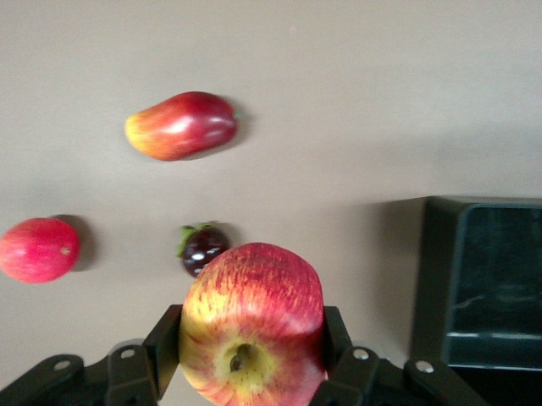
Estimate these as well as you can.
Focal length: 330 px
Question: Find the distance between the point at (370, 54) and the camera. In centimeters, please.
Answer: 35.6

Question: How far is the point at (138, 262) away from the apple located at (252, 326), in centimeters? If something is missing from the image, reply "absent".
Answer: 33.4

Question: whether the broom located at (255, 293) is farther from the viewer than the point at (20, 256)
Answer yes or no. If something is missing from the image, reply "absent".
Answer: absent

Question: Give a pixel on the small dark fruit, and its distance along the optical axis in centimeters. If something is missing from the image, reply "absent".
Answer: (201, 249), 35.9 centimetres

